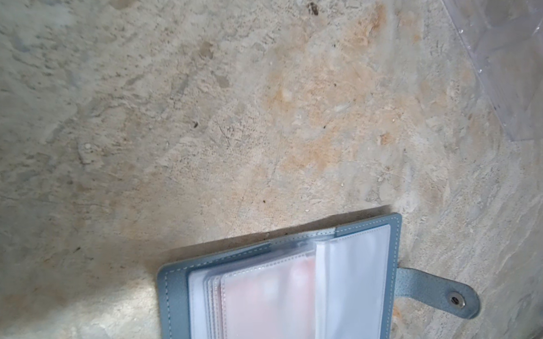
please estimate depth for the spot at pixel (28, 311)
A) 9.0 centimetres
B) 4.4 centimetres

A

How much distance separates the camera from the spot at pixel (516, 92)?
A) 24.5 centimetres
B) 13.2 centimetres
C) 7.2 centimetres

A

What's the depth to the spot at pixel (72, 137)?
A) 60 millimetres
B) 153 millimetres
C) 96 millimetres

C

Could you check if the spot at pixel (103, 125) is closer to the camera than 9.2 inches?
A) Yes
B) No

A

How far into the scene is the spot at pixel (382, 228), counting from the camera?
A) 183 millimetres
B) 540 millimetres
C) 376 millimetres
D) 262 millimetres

A

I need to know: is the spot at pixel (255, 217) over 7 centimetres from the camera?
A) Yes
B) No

A

